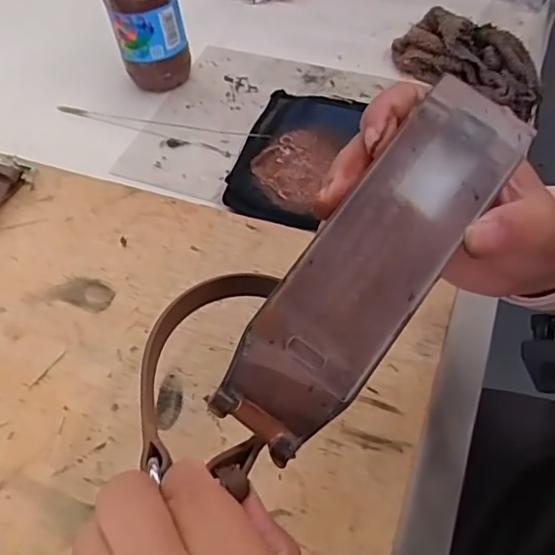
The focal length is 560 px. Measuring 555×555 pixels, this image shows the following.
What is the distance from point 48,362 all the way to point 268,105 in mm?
326

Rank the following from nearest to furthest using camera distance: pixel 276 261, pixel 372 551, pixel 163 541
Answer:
pixel 163 541 < pixel 372 551 < pixel 276 261

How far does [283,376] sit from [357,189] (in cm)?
7.4

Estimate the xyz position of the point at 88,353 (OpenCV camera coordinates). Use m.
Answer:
(-0.123, 0.049, 0.362)

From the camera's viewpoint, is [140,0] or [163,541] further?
[140,0]

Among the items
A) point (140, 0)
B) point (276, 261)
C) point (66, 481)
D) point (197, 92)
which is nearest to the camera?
point (66, 481)

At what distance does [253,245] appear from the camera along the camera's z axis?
1.327ft

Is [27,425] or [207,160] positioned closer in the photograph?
[27,425]

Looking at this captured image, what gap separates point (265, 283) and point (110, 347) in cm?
12.2

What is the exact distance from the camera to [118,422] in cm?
33.5

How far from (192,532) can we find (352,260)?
4.07 inches

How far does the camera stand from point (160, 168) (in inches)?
20.39

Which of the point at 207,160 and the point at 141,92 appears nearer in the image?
the point at 207,160

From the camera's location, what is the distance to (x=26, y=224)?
430 mm

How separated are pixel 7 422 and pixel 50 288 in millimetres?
98

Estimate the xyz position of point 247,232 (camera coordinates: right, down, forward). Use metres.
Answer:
(-0.022, -0.033, 0.412)

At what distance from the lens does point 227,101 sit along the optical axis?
1.861ft

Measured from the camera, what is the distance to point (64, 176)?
45.7 cm

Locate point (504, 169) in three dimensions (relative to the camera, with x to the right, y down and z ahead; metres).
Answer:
(0.088, -0.042, 0.216)

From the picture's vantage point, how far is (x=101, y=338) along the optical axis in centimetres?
36.8

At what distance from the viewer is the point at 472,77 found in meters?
0.54

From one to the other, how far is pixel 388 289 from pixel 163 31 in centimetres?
43.5

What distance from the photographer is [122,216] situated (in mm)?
428
